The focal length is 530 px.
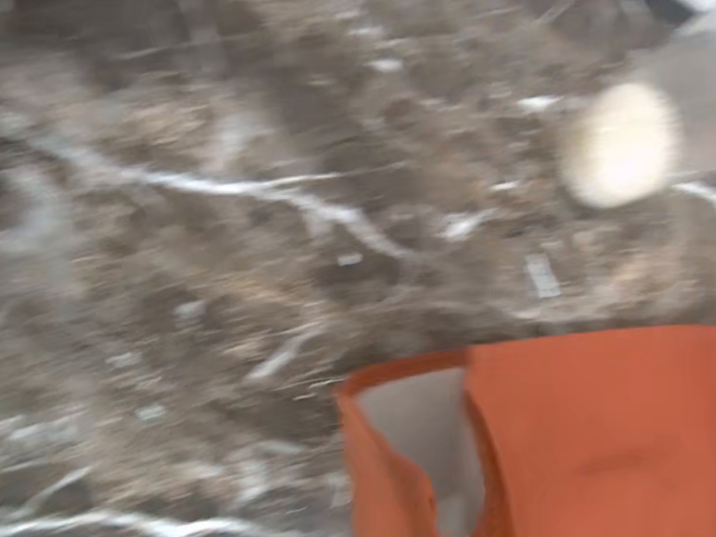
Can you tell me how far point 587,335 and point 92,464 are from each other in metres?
0.274

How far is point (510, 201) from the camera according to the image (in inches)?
12.49

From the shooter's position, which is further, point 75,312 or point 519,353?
point 519,353

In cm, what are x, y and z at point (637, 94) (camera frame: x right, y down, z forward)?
(16.2, -9.3, 29.4)

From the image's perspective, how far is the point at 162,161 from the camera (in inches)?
11.41

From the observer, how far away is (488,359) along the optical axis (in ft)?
0.988

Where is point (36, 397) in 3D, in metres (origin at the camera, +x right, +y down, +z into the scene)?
(-0.144, 0.057, 0.269)

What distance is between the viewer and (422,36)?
0.321 metres

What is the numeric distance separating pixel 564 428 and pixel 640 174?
14.9 cm

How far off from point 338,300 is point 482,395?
0.317ft

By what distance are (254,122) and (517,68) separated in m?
0.160

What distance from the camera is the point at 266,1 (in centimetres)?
30.8

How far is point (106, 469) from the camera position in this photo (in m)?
0.269

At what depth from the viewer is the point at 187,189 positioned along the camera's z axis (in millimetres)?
290

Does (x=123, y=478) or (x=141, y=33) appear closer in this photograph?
(x=123, y=478)

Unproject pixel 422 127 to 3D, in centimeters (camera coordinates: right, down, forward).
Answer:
(3.9, -7.5, 31.4)

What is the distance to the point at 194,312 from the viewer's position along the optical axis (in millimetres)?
284

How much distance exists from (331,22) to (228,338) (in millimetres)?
170

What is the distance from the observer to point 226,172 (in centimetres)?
29.4

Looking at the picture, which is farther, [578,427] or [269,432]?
[578,427]

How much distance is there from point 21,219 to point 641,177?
12.59 inches
